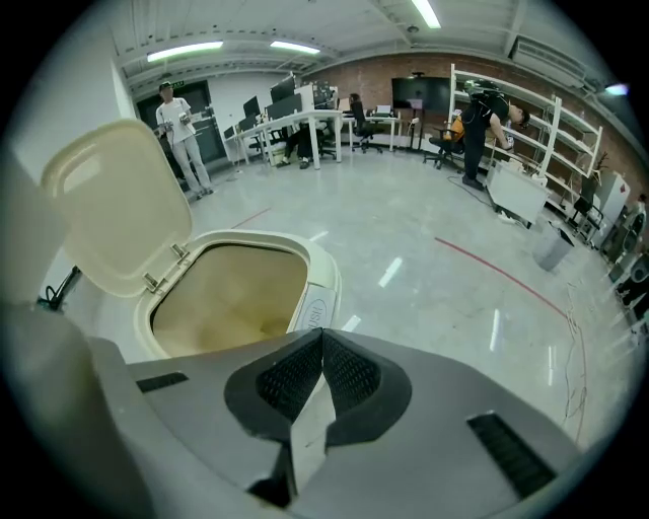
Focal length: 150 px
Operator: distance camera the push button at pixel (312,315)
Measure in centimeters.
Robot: 14.2 centimeters.
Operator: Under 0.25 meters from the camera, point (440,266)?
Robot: No.
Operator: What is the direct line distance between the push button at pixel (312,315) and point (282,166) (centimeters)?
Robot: 272.5 centimeters.
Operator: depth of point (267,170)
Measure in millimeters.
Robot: 2227 millimeters.
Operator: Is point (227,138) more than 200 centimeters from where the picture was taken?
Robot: Yes.
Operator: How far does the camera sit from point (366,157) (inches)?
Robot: 91.7 inches.
